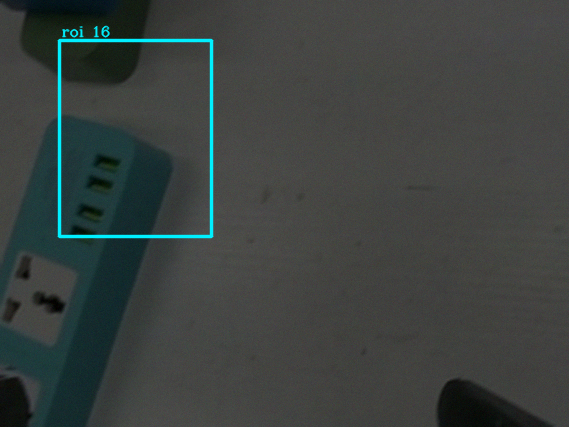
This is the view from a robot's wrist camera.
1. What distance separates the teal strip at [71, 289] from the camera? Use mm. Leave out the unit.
296
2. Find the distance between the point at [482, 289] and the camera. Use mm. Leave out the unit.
271
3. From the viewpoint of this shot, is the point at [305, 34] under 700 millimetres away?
yes
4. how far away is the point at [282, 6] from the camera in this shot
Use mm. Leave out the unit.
324
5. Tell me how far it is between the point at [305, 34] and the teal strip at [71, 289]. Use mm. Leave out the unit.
143
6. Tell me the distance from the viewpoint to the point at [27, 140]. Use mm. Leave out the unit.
358
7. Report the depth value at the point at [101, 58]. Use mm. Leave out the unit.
325
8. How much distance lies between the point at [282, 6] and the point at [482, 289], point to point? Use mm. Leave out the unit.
146
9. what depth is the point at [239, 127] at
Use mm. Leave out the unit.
319
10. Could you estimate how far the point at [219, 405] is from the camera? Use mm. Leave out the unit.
295
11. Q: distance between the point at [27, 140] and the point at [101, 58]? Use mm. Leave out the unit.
65
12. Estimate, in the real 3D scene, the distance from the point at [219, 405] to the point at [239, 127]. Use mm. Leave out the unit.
118
